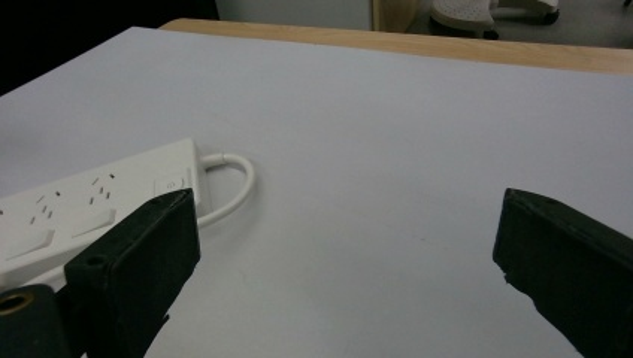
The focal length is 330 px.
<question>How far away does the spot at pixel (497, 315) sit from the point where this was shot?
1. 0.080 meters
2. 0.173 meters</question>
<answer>2</answer>
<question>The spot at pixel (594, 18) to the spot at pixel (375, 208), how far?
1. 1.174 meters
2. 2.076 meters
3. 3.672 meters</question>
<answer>2</answer>
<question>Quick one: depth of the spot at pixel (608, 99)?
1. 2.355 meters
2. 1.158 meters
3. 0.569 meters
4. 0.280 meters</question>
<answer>4</answer>
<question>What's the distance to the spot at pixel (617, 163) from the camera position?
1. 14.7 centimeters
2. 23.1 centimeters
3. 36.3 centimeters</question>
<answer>2</answer>
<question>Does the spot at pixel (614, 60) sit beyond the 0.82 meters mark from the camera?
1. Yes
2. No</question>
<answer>2</answer>
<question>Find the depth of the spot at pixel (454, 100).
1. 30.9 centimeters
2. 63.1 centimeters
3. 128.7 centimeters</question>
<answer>1</answer>
